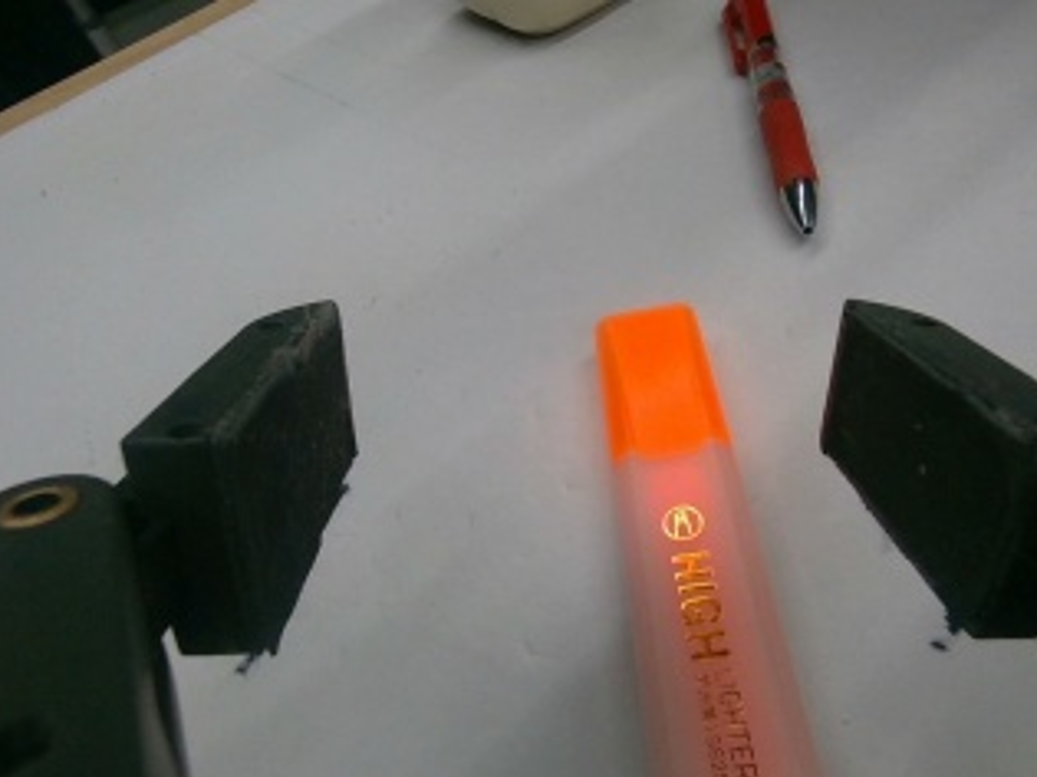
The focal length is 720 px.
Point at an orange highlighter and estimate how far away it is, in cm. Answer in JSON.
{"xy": [719, 693], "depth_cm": 10.8}
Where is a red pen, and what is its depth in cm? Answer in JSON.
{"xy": [748, 34], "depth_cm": 24.0}
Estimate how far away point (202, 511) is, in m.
0.071
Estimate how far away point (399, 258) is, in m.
0.214
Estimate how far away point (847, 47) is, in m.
0.240
